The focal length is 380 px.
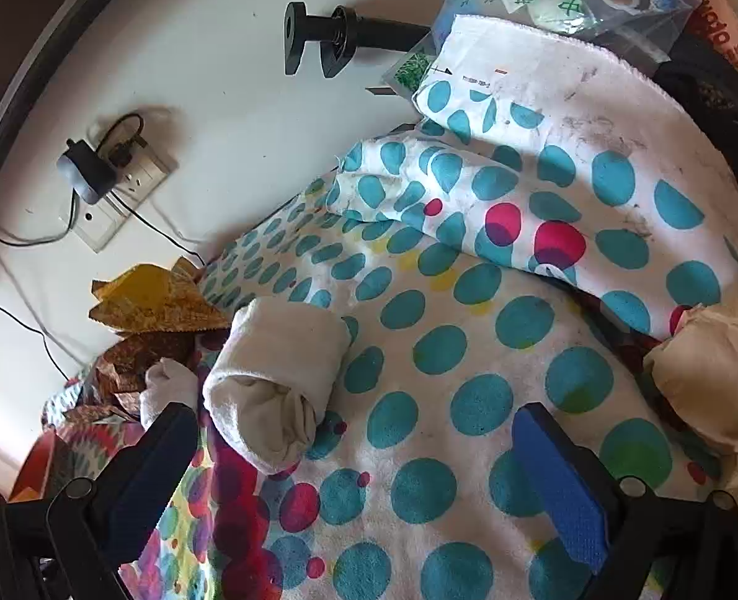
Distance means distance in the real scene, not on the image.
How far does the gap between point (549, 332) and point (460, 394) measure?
0.041 meters

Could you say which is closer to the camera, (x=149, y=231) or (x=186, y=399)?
(x=186, y=399)

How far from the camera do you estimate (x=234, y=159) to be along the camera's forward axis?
1.254 feet

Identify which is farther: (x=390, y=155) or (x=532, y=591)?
(x=390, y=155)

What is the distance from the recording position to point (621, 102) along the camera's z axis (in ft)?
0.428

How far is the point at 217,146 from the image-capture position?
0.370m

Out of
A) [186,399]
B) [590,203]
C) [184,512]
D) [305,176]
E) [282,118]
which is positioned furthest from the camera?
[305,176]

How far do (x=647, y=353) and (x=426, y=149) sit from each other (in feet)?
0.522

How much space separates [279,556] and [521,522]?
99 millimetres

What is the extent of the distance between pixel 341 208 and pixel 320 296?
0.258ft

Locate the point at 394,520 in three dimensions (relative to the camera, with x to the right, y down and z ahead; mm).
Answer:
(9, 77, 118)

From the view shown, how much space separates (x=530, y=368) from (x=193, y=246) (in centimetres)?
43.0

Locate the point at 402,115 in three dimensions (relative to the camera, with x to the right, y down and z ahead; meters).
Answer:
(0.037, -0.196, 0.374)

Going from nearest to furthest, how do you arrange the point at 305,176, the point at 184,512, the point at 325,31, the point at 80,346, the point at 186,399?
the point at 184,512 → the point at 186,399 → the point at 325,31 → the point at 305,176 → the point at 80,346

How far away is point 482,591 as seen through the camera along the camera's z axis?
0.085 m

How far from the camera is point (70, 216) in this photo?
0.373 metres

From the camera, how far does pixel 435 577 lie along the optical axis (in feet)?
0.315

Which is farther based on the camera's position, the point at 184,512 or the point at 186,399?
the point at 186,399

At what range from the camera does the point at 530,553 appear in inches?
3.38

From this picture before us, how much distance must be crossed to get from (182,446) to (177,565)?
133 millimetres

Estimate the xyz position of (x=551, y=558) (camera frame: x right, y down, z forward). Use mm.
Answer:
(53, 73, 81)

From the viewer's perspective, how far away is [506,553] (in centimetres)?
9.0

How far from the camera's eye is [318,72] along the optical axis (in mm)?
336
